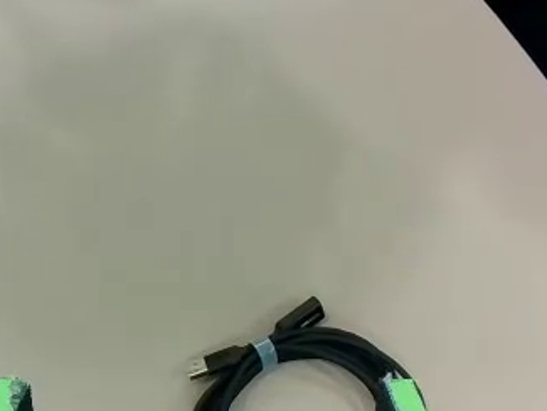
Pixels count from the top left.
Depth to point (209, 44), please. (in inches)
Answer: 18.7 in
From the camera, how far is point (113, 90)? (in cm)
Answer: 44.2 cm
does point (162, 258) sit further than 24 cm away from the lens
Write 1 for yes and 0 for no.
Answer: 1
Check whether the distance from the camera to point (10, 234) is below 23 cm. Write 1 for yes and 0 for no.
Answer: 0
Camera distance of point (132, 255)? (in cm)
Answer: 39.1 cm
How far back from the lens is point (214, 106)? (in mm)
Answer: 449 mm
